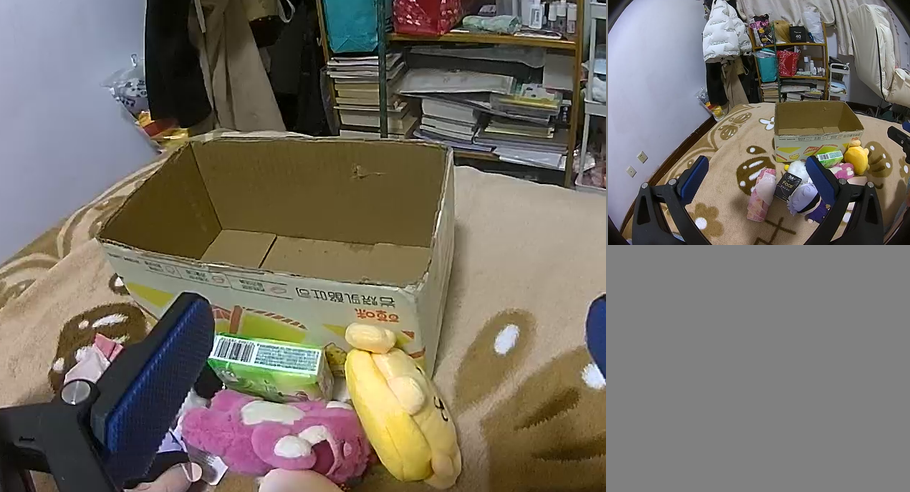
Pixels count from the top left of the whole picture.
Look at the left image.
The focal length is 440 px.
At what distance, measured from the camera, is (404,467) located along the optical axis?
21.1cm

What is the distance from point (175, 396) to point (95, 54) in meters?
1.376

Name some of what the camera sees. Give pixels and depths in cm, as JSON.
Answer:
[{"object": "green tissue pack", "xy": [271, 364], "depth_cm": 27.2}, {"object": "yellow plush", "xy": [399, 404], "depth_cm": 20.7}]

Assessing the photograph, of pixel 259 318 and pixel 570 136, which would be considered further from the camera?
pixel 570 136

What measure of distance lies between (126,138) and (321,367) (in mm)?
1294

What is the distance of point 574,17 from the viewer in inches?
29.75

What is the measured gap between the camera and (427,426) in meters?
0.209

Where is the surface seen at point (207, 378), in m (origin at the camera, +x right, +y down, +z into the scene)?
(-0.072, 0.096, 0.305)

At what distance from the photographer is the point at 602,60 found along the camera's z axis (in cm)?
76.0

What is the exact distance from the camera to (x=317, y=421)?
0.811 feet

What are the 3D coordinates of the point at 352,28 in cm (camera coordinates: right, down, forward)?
(11.0, -54.0, 100.5)

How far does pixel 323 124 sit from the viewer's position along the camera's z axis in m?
1.317

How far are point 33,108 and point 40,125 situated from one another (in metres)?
0.056

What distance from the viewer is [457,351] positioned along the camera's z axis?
1.002 ft

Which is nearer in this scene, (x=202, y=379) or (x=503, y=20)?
(x=202, y=379)

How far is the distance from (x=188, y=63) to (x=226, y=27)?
0.146 metres

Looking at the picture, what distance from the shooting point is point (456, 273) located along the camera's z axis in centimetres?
36.5

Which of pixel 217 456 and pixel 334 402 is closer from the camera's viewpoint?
pixel 217 456
